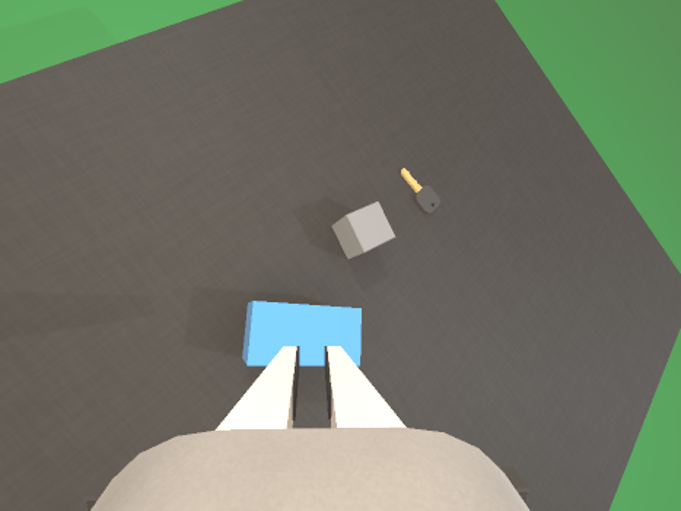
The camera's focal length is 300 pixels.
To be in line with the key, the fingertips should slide 97 millimetres to the right.
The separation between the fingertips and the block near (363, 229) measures 102 millimetres.
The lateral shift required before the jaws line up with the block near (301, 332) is 7 millimetres to the left.
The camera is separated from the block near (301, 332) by 177 millimetres.
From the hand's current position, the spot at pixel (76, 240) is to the left.
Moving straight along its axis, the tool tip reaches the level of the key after 143 millimetres.
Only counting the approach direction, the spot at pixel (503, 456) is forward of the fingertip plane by 81 millimetres.
